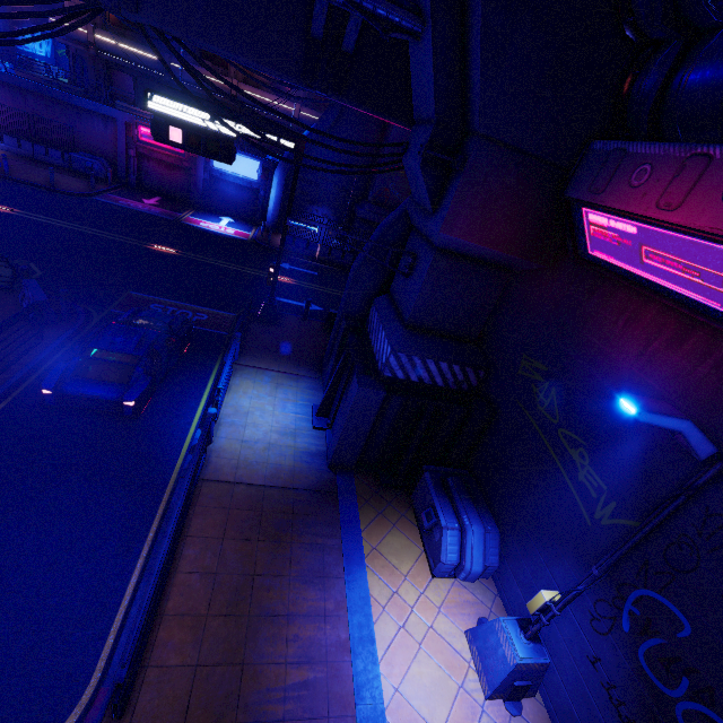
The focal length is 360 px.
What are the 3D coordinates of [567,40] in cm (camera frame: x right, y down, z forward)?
(338, -526, 592)

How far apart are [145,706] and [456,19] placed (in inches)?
461

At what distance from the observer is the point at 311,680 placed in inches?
233

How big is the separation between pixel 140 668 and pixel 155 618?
26.1 inches

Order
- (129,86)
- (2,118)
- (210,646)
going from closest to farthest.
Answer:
1. (210,646)
2. (2,118)
3. (129,86)

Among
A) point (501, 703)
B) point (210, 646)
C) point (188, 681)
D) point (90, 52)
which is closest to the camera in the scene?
point (188, 681)

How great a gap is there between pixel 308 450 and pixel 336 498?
168 cm

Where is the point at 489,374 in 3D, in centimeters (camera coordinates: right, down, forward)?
(360, 36, 1016)

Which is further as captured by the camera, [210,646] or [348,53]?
[348,53]

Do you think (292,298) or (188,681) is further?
(292,298)

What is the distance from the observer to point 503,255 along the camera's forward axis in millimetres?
7852

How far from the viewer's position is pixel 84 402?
825cm

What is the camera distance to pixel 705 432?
512 cm

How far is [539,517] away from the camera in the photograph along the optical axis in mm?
7574

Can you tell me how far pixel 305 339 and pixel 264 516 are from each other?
8.64 meters

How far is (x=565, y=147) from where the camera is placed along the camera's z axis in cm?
679

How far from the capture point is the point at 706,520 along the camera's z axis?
4.91 meters

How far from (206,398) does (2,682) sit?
6.82 m

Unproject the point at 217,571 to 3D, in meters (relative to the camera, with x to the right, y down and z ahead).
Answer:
(-2.74, 3.98, 6.87)

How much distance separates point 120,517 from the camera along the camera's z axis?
733cm

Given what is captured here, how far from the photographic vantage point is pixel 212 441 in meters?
9.43

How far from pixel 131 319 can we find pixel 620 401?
1150 cm

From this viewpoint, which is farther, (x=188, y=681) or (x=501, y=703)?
(x=501, y=703)
